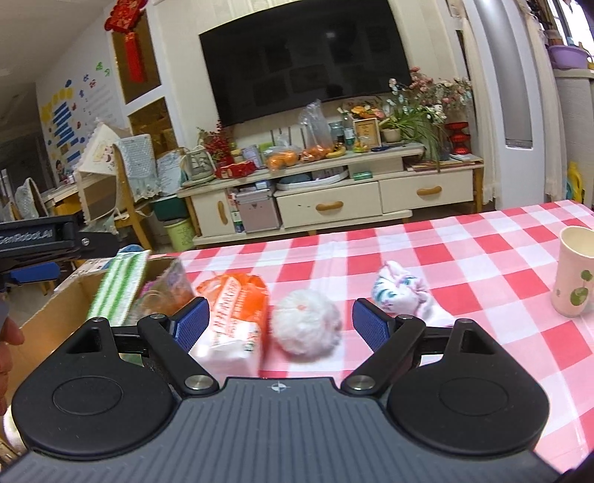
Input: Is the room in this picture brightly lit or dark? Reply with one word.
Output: Bright
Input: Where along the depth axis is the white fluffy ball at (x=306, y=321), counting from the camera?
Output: roughly 23.9 centimetres
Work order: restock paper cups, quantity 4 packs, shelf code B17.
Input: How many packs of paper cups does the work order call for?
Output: The work order calls for 4 packs of paper cups.
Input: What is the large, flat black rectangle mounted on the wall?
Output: A television
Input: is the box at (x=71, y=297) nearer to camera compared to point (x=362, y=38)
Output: yes
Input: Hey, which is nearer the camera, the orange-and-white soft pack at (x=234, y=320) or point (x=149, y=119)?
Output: the orange-and-white soft pack at (x=234, y=320)
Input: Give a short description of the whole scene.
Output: A black gripper reaches over a table with a checked cloth, where a soft pack, a fluffy ball, a bundled cloth and a paper cup are set out. Behind it is a living room with a wall-mounted screen above a long cabinet covered with flowers and other household things.
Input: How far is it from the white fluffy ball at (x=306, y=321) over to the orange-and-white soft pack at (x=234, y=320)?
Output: roughly 6.5 centimetres
